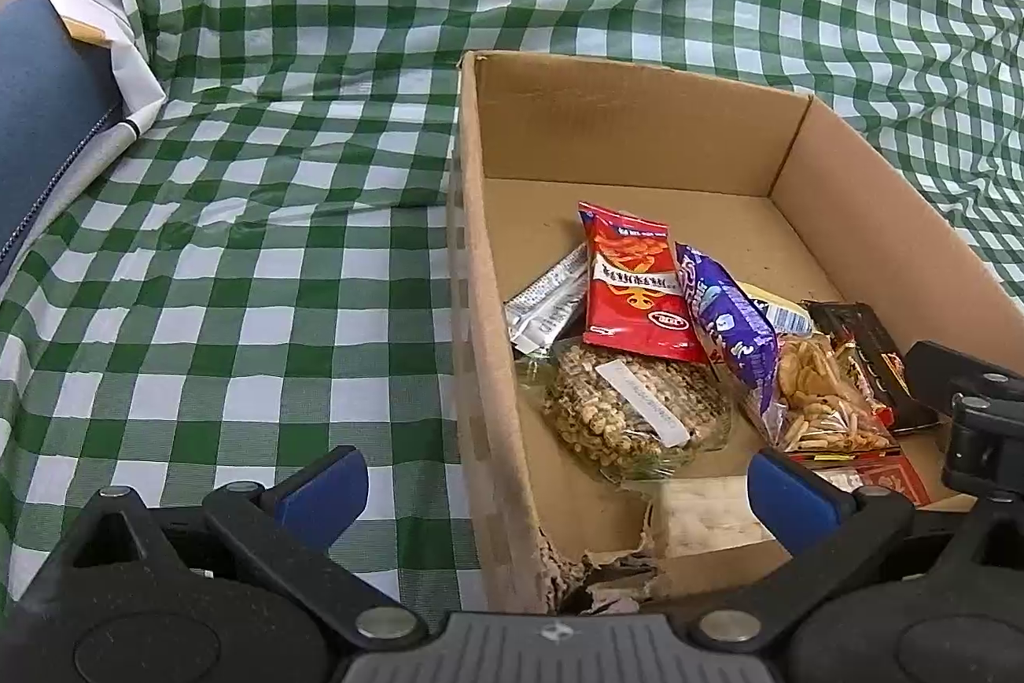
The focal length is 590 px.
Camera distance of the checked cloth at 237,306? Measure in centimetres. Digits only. 33.8
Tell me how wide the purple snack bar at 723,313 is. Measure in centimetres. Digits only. 2.8
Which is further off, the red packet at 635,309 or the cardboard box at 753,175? cardboard box
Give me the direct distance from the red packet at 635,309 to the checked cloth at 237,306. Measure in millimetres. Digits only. 250
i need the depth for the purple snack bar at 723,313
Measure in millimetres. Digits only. 286
